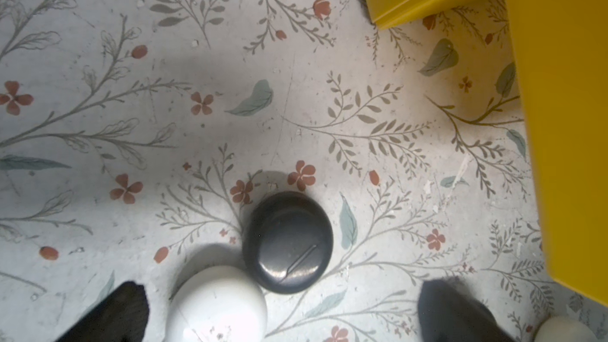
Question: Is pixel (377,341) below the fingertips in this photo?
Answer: Yes.

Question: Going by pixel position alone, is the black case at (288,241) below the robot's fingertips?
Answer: No.

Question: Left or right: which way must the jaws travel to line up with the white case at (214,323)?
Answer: Easy: left.

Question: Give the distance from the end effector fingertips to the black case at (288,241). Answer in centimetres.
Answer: Roughly 5.0 centimetres.

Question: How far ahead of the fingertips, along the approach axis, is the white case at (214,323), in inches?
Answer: Estimated 0.8 inches.

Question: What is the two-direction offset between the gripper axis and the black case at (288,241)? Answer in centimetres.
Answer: Go 0.4 centimetres to the right and 2.4 centimetres down.

